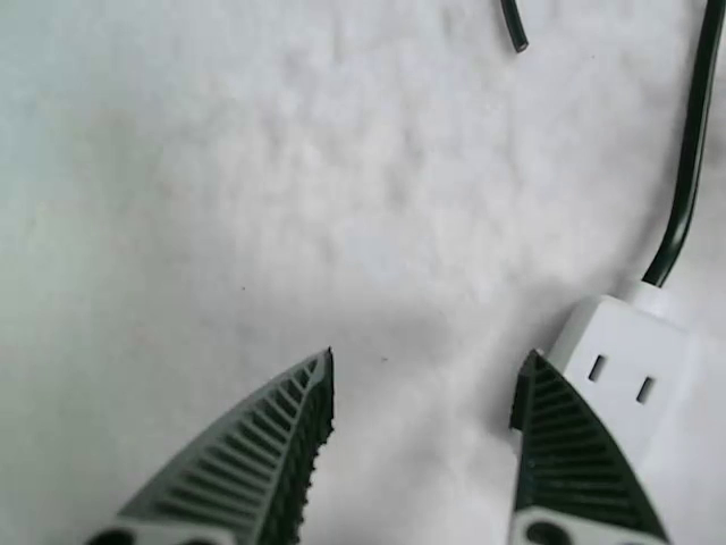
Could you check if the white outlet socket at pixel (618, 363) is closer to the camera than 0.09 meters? No
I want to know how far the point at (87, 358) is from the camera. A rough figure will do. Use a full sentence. The depth of the point at (87, 358) is 0.17 meters.
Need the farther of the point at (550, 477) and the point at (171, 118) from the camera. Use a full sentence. Of the point at (550, 477) and the point at (171, 118), the camera is farther from the point at (171, 118).
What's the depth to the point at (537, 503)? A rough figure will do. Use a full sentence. The estimated depth of the point at (537, 503) from the camera is 0.08 meters.
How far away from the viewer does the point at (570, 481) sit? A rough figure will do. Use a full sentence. The point at (570, 481) appears at a camera distance of 0.08 meters.
